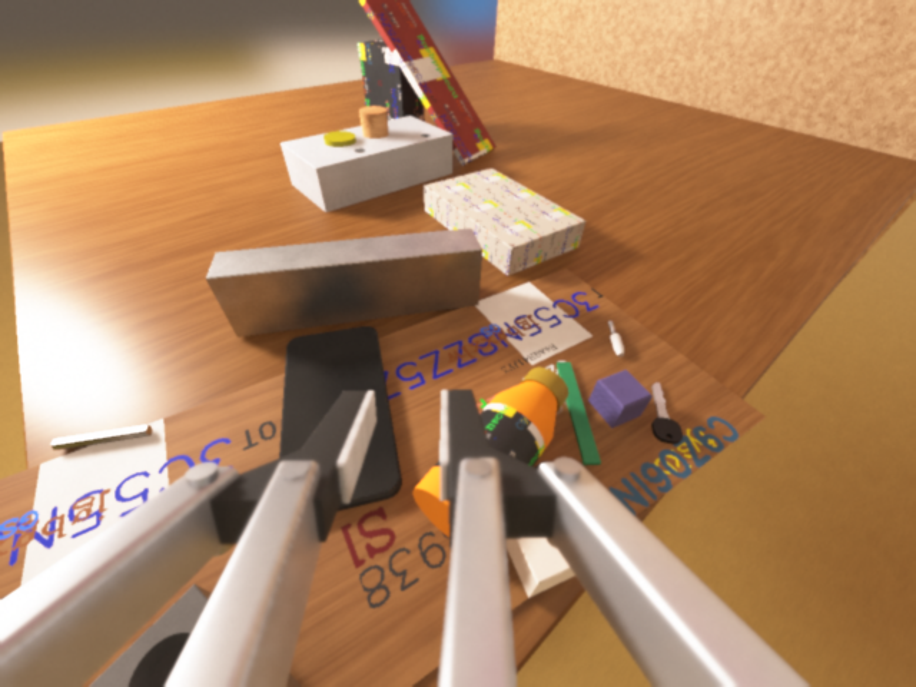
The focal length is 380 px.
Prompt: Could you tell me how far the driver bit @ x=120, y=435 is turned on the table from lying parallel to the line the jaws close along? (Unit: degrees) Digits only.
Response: 11

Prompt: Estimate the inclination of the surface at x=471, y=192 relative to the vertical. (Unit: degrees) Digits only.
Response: 90

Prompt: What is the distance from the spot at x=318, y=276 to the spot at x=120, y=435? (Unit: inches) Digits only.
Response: 6

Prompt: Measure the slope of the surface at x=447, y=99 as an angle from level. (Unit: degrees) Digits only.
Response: 45

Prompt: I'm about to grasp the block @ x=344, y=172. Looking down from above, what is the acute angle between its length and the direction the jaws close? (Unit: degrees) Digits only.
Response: 38

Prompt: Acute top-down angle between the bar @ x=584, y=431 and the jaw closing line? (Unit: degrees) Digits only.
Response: 90

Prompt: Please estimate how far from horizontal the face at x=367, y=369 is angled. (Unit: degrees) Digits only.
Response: 0

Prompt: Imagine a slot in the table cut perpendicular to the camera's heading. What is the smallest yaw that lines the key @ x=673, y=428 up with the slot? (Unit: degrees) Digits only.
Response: 79

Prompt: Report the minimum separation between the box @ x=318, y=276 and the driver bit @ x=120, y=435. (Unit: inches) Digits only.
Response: 3

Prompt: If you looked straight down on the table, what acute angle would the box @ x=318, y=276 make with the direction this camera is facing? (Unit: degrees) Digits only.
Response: 76

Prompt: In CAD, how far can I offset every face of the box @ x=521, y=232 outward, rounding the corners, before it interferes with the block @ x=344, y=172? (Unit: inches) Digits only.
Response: 3

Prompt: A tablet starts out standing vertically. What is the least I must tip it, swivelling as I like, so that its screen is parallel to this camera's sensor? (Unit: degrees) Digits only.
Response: 46

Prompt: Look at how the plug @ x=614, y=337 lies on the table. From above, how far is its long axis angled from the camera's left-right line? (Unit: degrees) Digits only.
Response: 86

